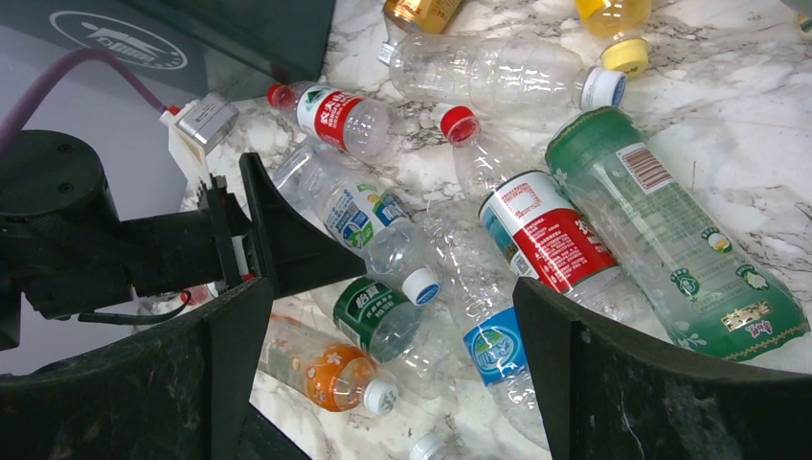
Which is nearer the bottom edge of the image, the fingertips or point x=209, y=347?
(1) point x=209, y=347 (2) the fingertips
1
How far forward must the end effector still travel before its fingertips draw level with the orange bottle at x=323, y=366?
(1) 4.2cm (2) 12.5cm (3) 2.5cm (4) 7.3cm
4
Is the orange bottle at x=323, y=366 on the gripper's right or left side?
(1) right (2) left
2
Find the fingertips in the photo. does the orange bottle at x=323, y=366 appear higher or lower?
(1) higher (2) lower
2
